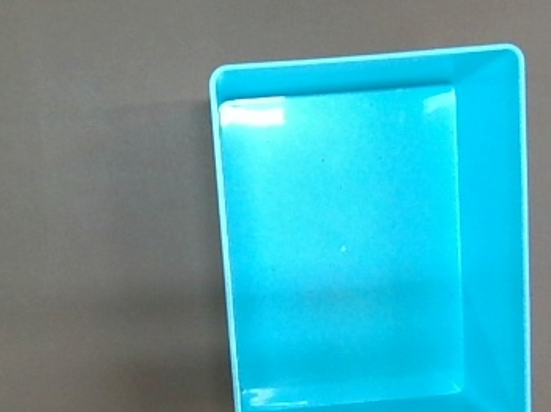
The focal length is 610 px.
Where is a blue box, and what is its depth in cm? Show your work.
Pixel: (373, 170)
Opposite edges: (224, 268), (526, 244)
Size in pixels = √((526 - 224)² + (268 - 244)²) = 303 px
True size ≈ 25.6 cm
Depth = focal length × true size / size in pixels = 610 × 25.6 / 303 = 51.5 cm
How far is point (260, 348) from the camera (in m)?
0.58
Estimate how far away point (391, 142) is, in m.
0.56
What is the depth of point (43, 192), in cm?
56.5
